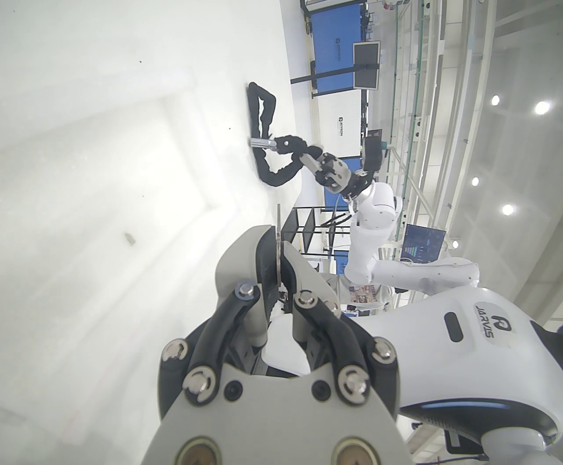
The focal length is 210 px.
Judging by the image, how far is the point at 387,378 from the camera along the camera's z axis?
6.2 cm

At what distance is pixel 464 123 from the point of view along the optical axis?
329.1 cm

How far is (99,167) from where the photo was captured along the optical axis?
15.7 cm

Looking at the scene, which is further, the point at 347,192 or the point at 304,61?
the point at 304,61

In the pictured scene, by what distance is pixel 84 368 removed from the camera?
0.151 m

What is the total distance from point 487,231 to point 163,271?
4.602 m

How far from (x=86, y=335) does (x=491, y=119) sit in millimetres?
4824

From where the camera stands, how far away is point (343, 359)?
0.065 m

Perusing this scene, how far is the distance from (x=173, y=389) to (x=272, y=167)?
1.709 ft

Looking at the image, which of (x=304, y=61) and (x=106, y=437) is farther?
(x=304, y=61)

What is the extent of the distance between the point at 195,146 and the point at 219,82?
5.10 inches

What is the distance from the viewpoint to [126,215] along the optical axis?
0.590 ft

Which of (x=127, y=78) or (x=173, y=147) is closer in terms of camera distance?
(x=127, y=78)

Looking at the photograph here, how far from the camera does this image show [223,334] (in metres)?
0.075

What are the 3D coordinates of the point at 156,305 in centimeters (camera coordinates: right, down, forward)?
(-12.5, 6.9, 21.7)

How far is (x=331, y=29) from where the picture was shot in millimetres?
2855

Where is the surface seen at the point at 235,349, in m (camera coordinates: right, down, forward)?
(-0.015, 0.042, 0.080)
